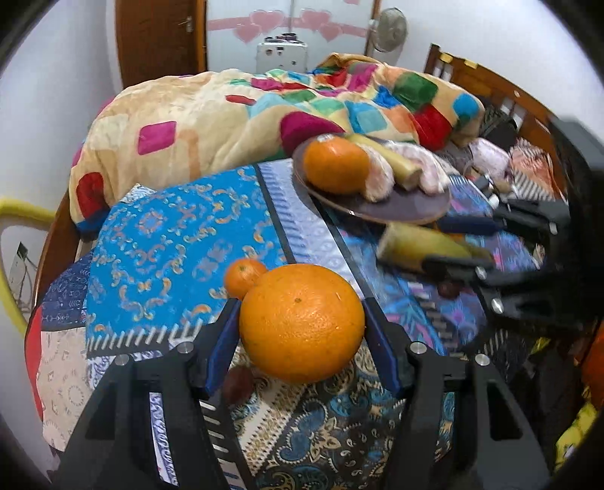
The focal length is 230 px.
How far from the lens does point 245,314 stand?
3.96 inches

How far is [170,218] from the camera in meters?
0.214

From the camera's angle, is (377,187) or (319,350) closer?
(319,350)

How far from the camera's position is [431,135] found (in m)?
0.546

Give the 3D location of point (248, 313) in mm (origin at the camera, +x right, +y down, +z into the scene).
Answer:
(-25, 32, 100)

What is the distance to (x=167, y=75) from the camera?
5.235 feet

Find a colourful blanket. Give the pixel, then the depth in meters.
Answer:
(264, 109), 0.415 meters

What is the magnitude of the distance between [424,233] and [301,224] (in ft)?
0.365

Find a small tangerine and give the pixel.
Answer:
(243, 277)

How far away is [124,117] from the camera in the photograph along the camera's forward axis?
0.385m

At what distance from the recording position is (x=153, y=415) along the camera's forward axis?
98 millimetres

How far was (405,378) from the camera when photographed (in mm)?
64

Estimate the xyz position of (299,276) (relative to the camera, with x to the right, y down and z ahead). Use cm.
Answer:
(-0.2, 1.6, 11.1)

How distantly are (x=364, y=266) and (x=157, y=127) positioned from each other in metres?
0.500

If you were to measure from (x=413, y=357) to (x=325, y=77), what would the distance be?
3.763 feet

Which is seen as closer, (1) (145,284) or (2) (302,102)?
(1) (145,284)

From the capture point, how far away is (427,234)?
0.171 metres

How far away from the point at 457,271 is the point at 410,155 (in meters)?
0.200

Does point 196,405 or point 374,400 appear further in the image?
point 374,400
